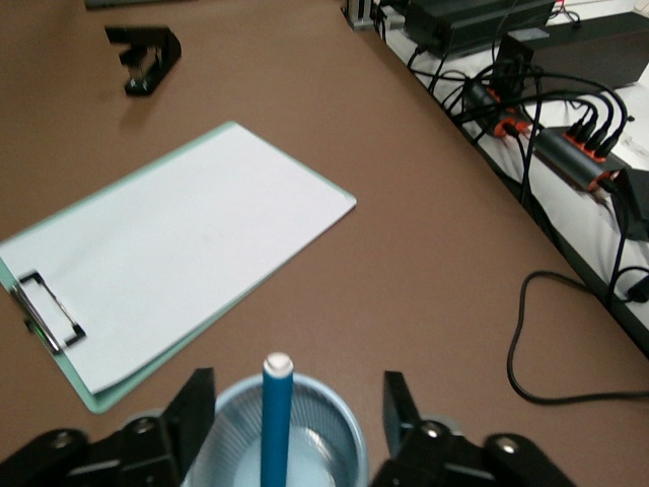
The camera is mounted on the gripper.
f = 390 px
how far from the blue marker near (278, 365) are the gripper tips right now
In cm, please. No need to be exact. 3 cm
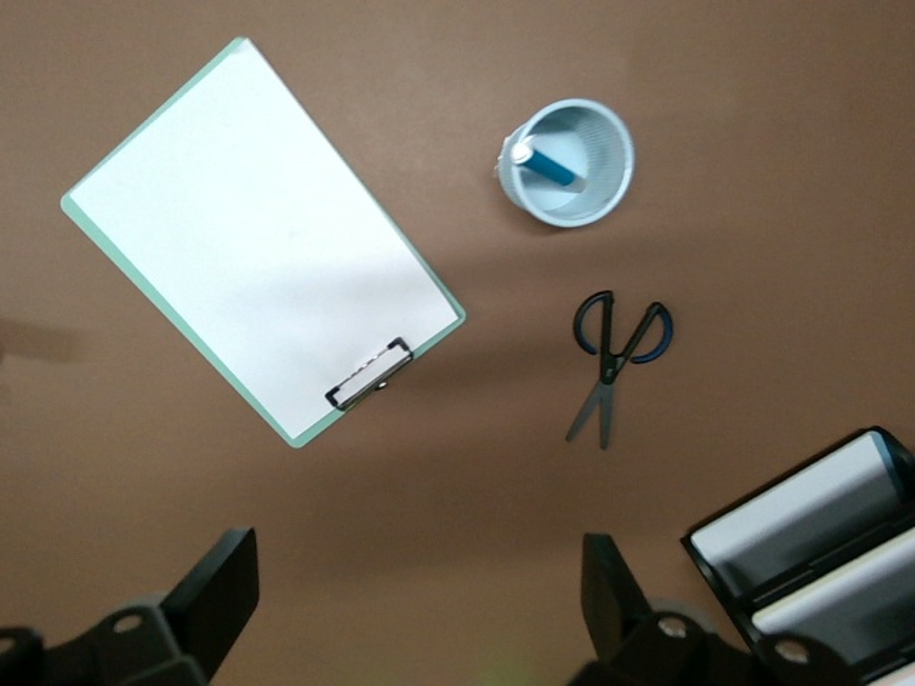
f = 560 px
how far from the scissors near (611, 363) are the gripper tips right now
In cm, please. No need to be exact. 41 cm
